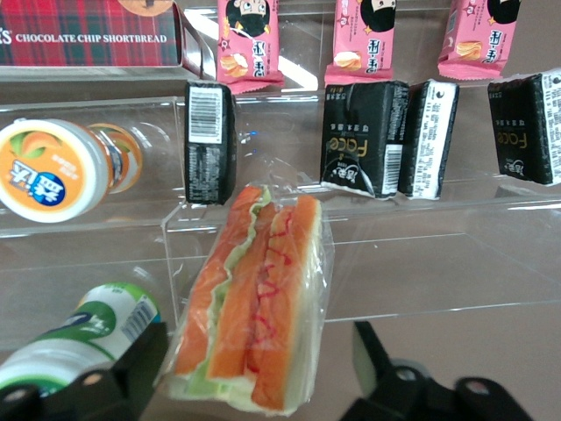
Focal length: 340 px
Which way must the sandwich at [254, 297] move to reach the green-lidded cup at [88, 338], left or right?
left
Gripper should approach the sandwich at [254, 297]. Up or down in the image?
up
